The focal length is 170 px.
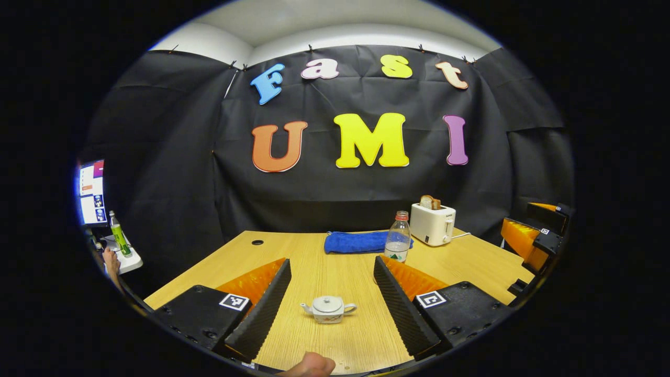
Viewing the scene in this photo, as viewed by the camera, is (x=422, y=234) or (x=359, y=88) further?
(x=359, y=88)

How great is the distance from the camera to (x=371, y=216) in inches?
29.23

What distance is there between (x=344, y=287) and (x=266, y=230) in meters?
0.579

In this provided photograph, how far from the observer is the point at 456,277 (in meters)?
0.310

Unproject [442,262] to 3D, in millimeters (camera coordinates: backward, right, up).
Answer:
(-405, 351, -259)

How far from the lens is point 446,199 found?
0.696 metres

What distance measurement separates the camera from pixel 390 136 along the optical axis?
69.8 cm

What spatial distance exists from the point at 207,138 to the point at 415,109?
3.693ft

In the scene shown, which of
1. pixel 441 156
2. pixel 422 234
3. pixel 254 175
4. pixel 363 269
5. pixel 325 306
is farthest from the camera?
pixel 254 175

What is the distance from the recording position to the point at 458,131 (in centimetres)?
62.4

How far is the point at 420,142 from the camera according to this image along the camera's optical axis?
2.241ft

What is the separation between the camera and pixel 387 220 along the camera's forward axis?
0.742m

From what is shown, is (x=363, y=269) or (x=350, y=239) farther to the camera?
(x=350, y=239)

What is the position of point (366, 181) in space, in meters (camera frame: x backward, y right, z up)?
(-0.729, 0.148, 0.046)

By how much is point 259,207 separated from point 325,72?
0.928 meters

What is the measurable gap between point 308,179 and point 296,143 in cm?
21.2

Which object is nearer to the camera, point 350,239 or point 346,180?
point 350,239

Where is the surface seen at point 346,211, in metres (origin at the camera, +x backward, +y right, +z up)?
(-0.746, 0.061, -0.106)

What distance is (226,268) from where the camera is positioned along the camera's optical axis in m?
0.401

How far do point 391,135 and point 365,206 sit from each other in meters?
0.390

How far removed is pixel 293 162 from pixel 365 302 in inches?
27.09

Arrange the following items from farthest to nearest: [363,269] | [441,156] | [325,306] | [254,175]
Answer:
[254,175] > [441,156] > [363,269] > [325,306]

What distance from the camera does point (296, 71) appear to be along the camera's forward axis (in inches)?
30.10
